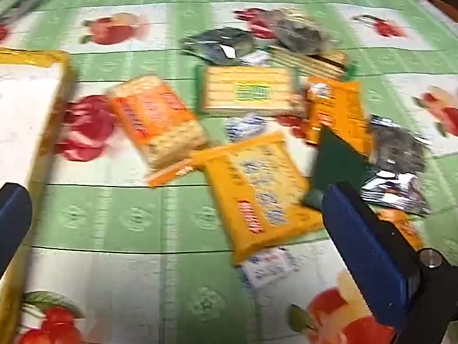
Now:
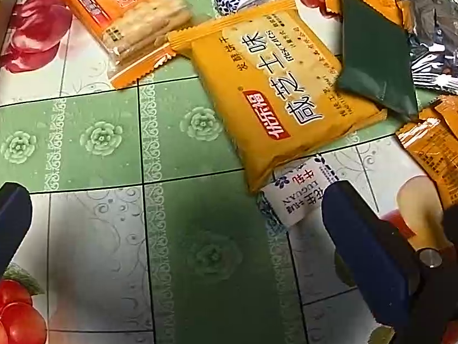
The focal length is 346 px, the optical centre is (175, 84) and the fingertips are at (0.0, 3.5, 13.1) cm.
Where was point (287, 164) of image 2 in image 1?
[260, 249]
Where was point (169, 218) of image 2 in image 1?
[178, 277]
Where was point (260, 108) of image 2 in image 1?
[247, 212]
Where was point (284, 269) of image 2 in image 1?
[252, 317]
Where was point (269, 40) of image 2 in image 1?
[259, 165]
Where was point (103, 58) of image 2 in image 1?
[140, 162]
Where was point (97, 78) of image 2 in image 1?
[135, 176]
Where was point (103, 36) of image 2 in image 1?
[142, 147]
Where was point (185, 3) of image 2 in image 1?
[204, 130]
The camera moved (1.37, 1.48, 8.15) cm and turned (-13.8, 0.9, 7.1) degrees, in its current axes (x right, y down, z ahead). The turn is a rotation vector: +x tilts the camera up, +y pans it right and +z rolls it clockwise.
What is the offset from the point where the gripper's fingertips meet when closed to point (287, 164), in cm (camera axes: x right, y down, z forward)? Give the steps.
In image 1: (260, 249)
Lens distortion: too large to triangulate
Depth: about 13.9 cm
Right of the camera: about 4.8 cm
Down from the camera: about 3.4 cm
From the fingertips = (right, down, depth) - fingertips = (4.8, 3.4, 13.9) - (0.0, 3.5, 13.1) = (4.8, -0.1, 0.8) cm
Is that point where the fingertips would close? maybe
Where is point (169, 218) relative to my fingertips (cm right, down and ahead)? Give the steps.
In image 1: (178, 277)
Lens distortion: too large to triangulate
Depth: about 14.4 cm
Right of the camera: about -0.3 cm
Down from the camera: about 5.9 cm
From the fingertips = (right, down, depth) - fingertips = (-0.3, 5.9, 14.4) - (0.0, 3.5, 13.1) = (-0.3, 2.4, 1.3) cm
Is that point where the fingertips would close? no
